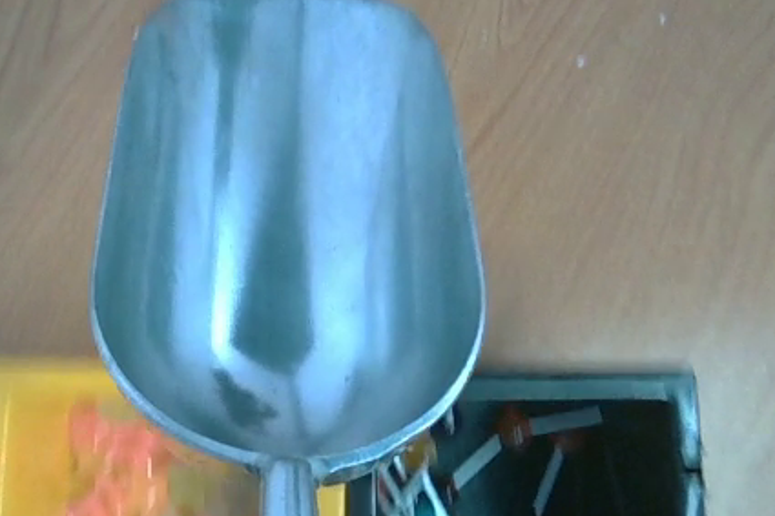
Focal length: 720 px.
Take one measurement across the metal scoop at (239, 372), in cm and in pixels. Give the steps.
True span ≈ 5.0 cm
Endpoints: (112, 372), (469, 372)
Span in pixels = 469 - 112 = 357 px
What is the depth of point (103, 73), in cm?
33.4
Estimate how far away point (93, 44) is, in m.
0.336
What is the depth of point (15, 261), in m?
0.320
